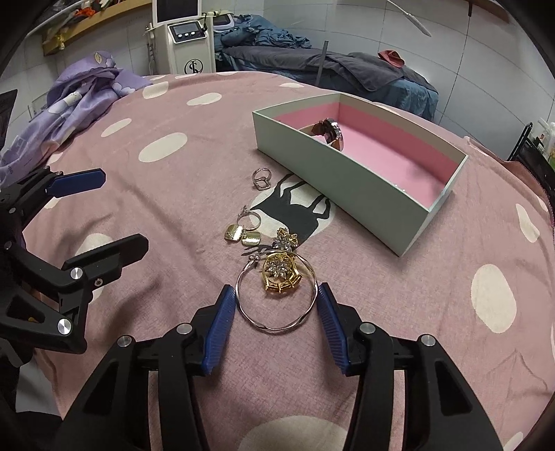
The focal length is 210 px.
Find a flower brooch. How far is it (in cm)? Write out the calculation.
Position in the image: (286, 240)
Edges: (275, 237), (298, 243)
Apparent size = sqrt((298 - 275)^2 + (243 - 237)^2) = 24 px
True size ≈ 1.7 cm
Depth = focal length * true size / apparent size = 210 * 1.7 / 24 = 14.9 cm
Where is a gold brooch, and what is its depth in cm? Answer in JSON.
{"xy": [281, 274], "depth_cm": 13.0}
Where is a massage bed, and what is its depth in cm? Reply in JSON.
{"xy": [330, 66], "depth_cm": 63.7}
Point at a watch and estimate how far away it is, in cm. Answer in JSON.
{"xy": [330, 132], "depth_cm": 20.9}
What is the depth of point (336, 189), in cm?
16.5
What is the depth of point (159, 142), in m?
0.25
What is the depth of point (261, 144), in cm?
22.6
